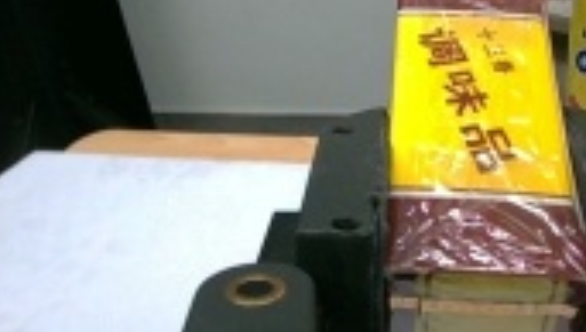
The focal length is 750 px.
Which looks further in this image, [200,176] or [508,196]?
[200,176]

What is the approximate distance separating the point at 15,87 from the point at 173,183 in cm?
108.3

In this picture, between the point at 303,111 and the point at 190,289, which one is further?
the point at 303,111

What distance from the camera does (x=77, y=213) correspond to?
482 mm

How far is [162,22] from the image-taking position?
1648mm

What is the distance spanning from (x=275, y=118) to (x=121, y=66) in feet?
1.183

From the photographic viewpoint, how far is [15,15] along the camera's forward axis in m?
1.360

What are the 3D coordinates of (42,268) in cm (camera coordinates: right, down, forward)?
(-13.5, 5.6, 43.9)

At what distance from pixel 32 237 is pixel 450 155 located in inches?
16.33

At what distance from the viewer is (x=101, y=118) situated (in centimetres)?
151.7

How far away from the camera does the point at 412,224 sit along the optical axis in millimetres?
86

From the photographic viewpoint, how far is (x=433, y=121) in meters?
0.099

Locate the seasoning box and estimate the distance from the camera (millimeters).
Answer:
(481, 131), 96 millimeters

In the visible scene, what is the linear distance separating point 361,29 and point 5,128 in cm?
73.2

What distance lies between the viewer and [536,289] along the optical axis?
8.0 cm

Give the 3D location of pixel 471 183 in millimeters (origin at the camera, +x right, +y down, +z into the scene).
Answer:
(22, 2, 89)

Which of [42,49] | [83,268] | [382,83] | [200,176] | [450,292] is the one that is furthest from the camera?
[382,83]

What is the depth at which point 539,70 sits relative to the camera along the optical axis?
0.367 feet
